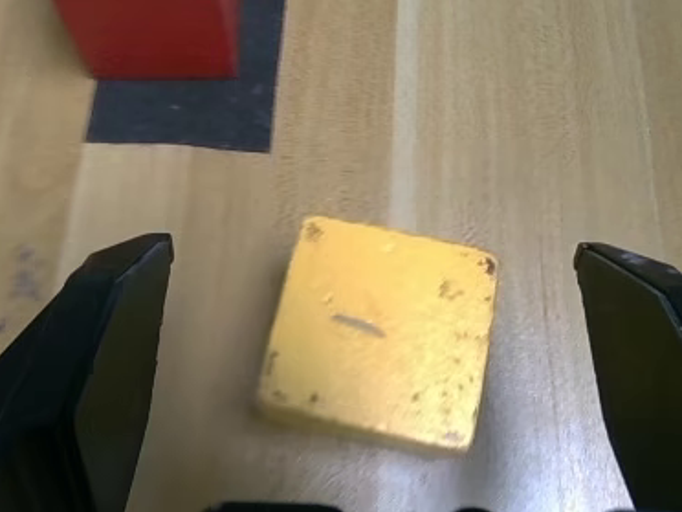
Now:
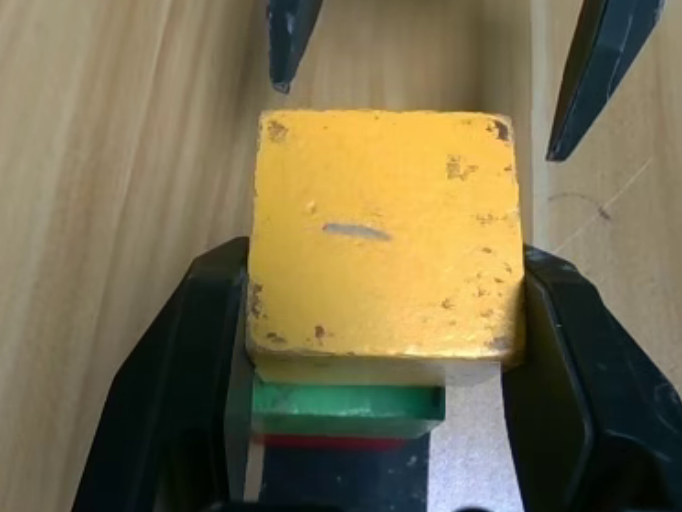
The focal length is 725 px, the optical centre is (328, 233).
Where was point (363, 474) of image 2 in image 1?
[204, 103]
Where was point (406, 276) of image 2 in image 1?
moved
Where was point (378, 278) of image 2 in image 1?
moved
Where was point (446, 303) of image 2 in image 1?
moved
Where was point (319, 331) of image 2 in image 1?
moved
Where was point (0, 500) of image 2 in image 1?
out of view
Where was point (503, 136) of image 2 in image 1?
moved
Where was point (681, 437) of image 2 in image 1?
on the gripper
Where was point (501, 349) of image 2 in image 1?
on the gripper
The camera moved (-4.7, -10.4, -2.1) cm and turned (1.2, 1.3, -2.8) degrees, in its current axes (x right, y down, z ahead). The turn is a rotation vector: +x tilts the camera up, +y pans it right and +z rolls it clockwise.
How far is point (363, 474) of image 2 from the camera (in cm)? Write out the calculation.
Match in image 1: (204, 103)
Lens distortion: small
Without the rotation = (204, 103) rotated by (-1.2, -1.3, 2.8) degrees = (194, 112)
Shift in y = 112 - 474 = -362 px
Pixels from centre = 112 - 233 = -121 px
Depth = (focal length * move down - pixels from centre * move ahead) / shift = (725 * (-10.4) - (-121) * (-2.1)) / (-362) = (-7540 - 254.1) / (-362) = -7794.1 / (-362) = 21.5 cm
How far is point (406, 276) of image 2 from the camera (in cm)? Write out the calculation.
Match in image 1: it moved, so can't triangulate
Depth by eye ~ 10.7 cm
